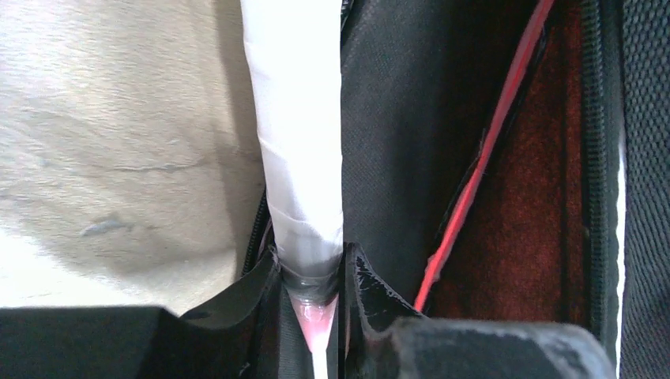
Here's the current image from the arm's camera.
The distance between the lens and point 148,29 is 8.8 centimetres.
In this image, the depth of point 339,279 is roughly 13.3 centimetres.
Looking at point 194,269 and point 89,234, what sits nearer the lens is point 89,234.
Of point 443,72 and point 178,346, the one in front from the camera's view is point 178,346.
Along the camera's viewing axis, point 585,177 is 12.7 centimetres out.
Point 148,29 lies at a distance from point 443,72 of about 11.7 centimetres.
